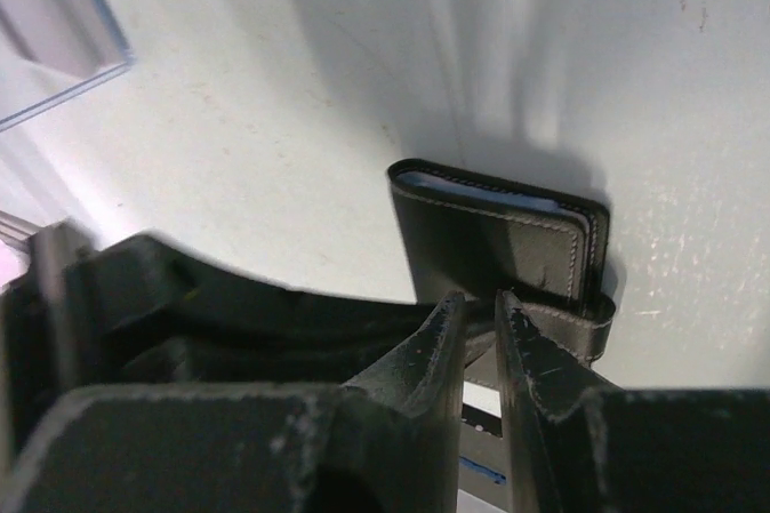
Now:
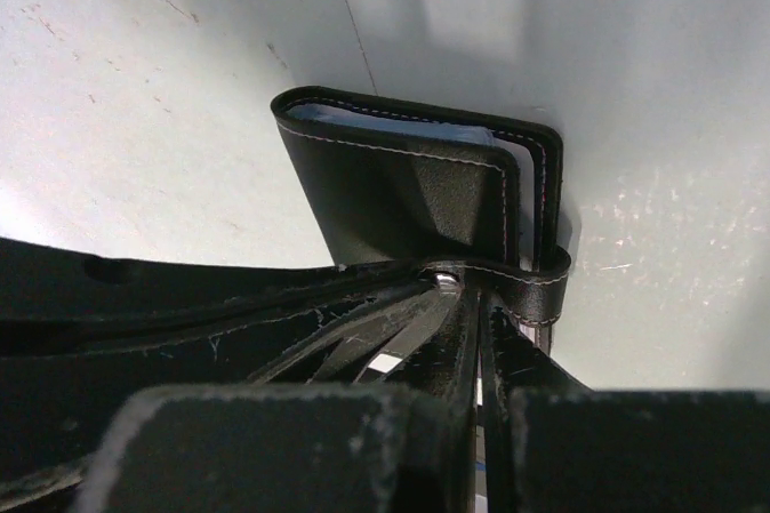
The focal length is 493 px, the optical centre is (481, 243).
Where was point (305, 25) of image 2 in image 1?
[415, 116]
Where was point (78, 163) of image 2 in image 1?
[198, 197]
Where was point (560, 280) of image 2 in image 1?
[606, 325]
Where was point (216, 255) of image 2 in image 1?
[302, 279]
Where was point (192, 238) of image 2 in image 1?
[283, 263]
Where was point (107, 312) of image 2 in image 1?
[288, 327]
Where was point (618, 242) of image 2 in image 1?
[650, 293]
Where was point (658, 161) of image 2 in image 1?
[683, 234]
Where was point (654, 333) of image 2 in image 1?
[678, 369]
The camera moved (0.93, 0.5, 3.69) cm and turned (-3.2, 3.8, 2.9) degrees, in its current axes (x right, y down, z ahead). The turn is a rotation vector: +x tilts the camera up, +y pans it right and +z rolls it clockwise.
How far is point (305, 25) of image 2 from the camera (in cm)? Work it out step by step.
Match in image 1: (415, 116)
Lens distortion: small
With the camera's turn undone = (415, 116) rotated by (3.2, -3.8, -2.9) degrees = (373, 89)
Parallax in x = 373 - 305 = 68 px
Pixels from centre = 373 - 481 = -108 px
Depth = (focal length * move right - pixels from centre * move ahead) / parallax = (493 * 0.93 - (-108) * 3.69) / 68 = (458.49 - (-398.52)) / 68 = 857.01 / 68 = 12.6 cm
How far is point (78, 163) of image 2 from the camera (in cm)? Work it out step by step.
Match in image 1: (198, 197)
Lens distortion: small
With the camera's turn undone = (198, 197) rotated by (3.2, -3.8, -2.9) degrees = (148, 182)
Parallax in x = 148 - 78 = 70 px
Pixels from centre = 148 - 481 = -333 px
Depth = (focal length * move right - pixels from centre * move ahead) / parallax = (493 * 0.93 - (-333) * 3.69) / 70 = (458.49 - (-1228.77)) / 70 = 1687.26 / 70 = 24.1 cm
